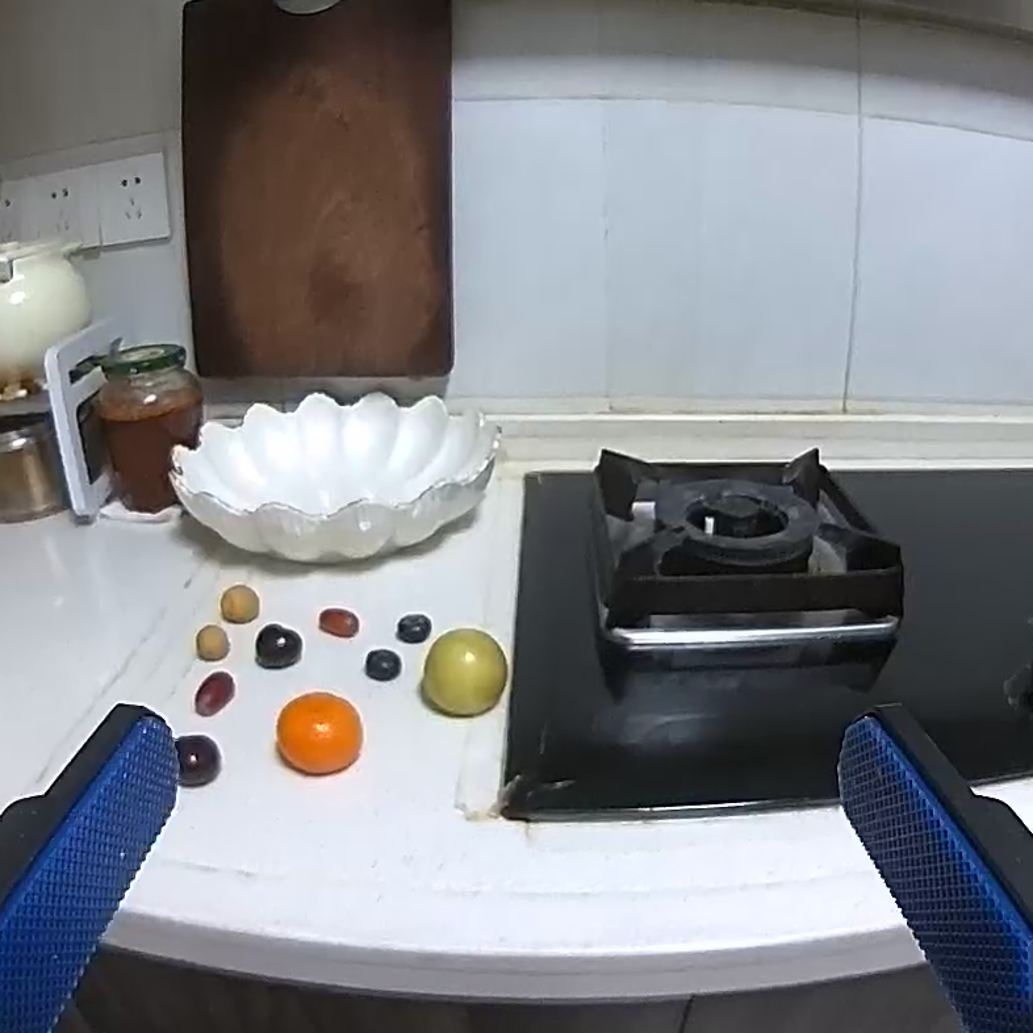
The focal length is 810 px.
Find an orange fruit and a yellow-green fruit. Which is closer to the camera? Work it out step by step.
Orange fruit: at (317, 728), depth: about 39.2 cm
Yellow-green fruit: at (464, 669), depth: about 43.2 cm
Comparison: 39.2 < 43.2
Closer to the camera: orange fruit
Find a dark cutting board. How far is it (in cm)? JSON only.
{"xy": [317, 124], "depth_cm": 69.6}
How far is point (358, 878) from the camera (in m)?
0.331
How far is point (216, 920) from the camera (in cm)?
30.1
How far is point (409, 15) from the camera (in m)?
0.656
